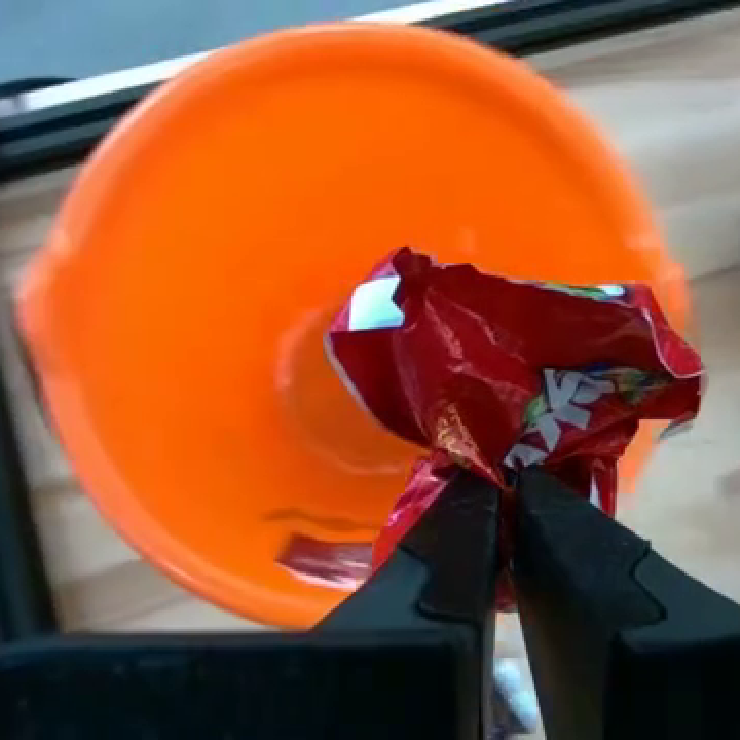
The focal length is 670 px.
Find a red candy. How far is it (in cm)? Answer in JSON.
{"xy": [521, 381], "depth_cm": 10.5}
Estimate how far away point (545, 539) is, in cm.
8.0
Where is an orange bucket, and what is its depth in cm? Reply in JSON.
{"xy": [173, 309], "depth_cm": 21.3}
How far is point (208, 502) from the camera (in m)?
0.191
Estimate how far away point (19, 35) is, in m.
1.197
